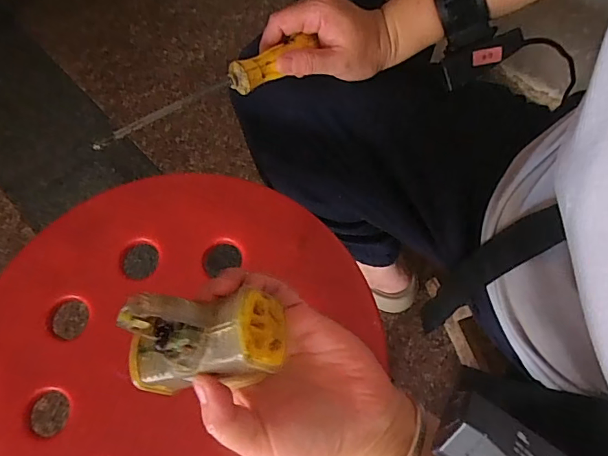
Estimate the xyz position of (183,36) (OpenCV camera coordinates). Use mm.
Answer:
(-270, -429, 1020)

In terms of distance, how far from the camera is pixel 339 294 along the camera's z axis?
1.112 feet

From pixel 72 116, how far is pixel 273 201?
75.7 cm

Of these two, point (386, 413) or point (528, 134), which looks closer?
point (386, 413)

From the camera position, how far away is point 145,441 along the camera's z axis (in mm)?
310

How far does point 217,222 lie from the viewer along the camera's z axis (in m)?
0.360

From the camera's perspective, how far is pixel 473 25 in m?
0.383

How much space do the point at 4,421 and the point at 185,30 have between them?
927 millimetres

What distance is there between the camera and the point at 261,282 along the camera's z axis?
10.12 inches

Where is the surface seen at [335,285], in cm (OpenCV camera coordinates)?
(2.4, 4.4, 34.2)

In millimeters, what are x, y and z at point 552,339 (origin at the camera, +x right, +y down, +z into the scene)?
(177, 80, 324)

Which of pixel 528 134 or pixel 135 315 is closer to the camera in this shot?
pixel 135 315

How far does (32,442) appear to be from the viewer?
1.015 ft

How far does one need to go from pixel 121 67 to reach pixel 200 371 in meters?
0.914

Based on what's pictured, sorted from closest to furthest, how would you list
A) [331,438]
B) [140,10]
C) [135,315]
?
[135,315] < [331,438] < [140,10]

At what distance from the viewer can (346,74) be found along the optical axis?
1.279ft

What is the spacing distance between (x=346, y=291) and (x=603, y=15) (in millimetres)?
538

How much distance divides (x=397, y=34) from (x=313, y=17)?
7.5 centimetres

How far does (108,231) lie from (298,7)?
0.770 ft

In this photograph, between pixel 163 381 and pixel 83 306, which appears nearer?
pixel 163 381

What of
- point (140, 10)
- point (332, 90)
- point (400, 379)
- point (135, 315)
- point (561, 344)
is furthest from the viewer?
point (140, 10)

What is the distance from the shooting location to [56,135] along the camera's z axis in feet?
3.026

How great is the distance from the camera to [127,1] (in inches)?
42.12
